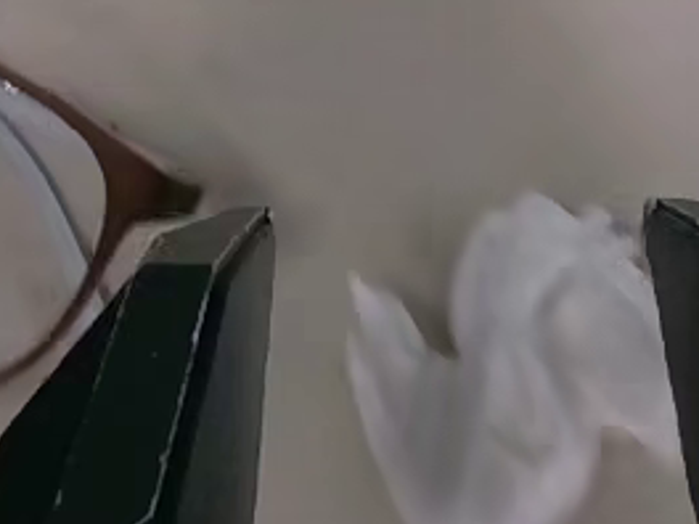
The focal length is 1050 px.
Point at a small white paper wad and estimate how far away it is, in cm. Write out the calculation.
Pixel: (520, 382)
Edges: (461, 256), (579, 508)
Apparent size = sqrt((579 - 461)**2 + (508 - 256)**2) = 278 px
Real size ~ 3.8 cm
Distance = focal length * real size / apparent size = 1050 * 3.8 / 278 = 14.4 cm
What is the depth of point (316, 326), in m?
0.149
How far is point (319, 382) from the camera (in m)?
0.146
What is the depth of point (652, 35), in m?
0.168
